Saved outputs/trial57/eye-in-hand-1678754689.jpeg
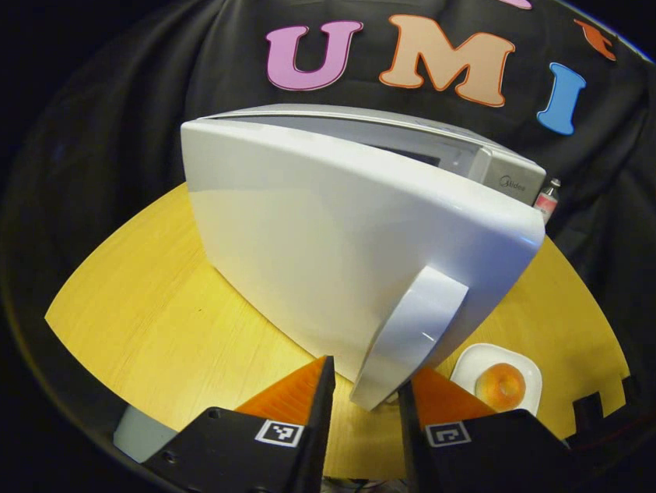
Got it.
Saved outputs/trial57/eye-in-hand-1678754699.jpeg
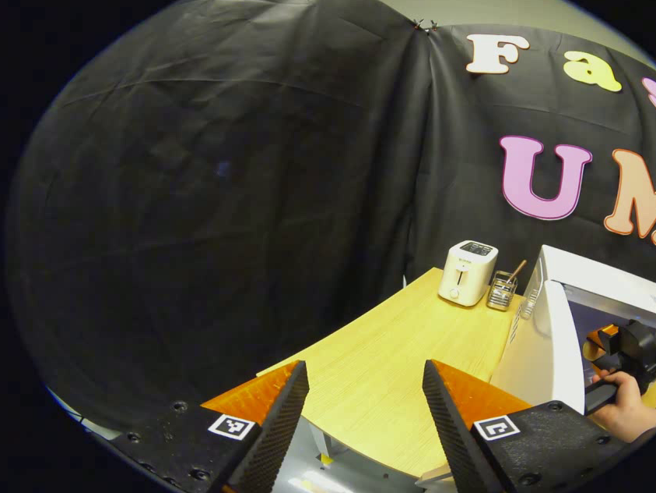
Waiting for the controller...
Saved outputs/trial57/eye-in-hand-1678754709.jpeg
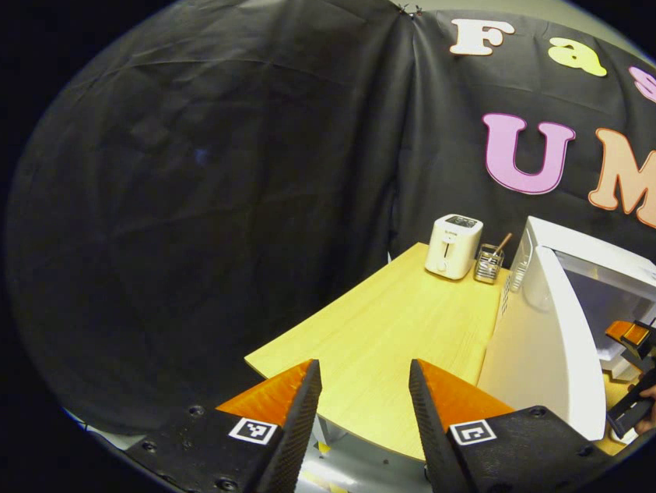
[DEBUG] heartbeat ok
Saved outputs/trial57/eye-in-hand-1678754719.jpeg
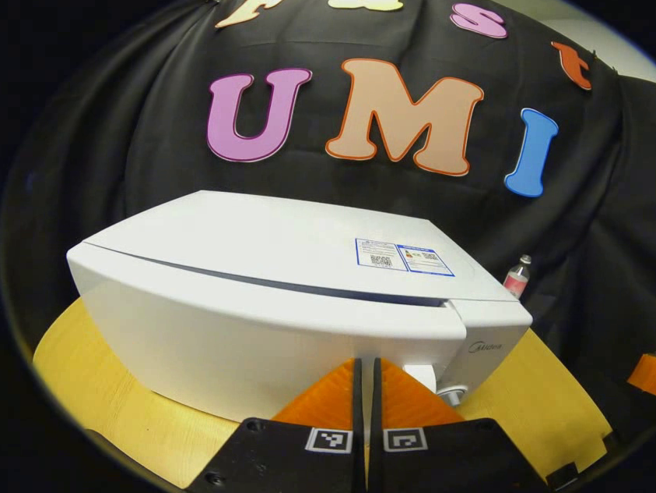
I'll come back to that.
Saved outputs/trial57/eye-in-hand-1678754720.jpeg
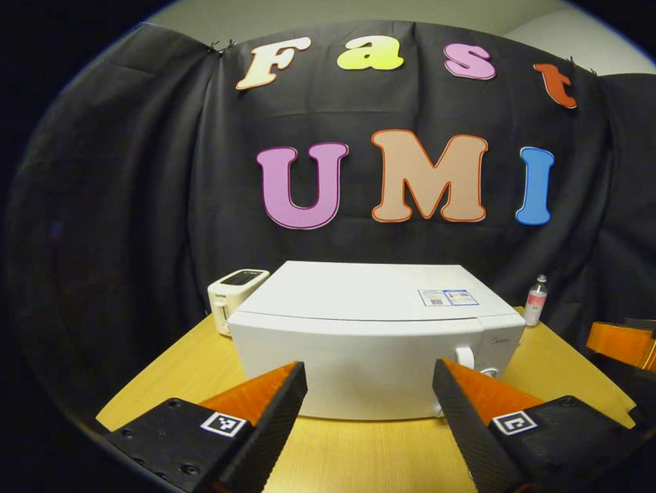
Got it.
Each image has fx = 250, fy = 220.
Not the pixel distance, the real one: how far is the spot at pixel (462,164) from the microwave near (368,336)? 64cm
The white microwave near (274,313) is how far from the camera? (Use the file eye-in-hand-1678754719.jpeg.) 13cm
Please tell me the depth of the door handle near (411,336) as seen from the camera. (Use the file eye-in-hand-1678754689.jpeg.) 8cm
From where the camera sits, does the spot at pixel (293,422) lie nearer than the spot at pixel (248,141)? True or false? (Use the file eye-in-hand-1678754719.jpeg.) true
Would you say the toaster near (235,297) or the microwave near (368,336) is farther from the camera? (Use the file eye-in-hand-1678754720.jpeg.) the toaster
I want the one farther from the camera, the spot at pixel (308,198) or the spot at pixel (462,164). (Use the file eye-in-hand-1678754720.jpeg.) the spot at pixel (308,198)
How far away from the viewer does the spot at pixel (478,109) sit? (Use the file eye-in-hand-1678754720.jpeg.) 56cm
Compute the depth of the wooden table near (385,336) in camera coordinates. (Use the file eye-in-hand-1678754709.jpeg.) 42cm
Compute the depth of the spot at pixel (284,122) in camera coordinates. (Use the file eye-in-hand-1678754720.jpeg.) 76cm
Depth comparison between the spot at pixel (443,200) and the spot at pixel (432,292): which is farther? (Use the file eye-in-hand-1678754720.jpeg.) the spot at pixel (443,200)
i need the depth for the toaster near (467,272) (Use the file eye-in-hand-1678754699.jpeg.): 58cm
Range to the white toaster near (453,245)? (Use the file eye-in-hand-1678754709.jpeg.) 60cm
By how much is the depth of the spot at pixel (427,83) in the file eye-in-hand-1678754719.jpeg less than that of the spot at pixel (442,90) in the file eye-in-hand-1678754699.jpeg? 31cm
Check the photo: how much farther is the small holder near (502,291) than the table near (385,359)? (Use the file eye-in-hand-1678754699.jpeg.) 15cm
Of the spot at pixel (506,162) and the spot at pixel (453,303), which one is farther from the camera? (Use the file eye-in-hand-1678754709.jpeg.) the spot at pixel (506,162)
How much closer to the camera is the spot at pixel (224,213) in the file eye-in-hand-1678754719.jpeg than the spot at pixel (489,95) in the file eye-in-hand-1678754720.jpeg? 27cm
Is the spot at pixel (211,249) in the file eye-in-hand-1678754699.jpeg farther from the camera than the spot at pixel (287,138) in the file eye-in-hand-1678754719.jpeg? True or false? false
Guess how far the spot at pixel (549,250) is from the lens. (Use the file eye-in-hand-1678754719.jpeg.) 55cm
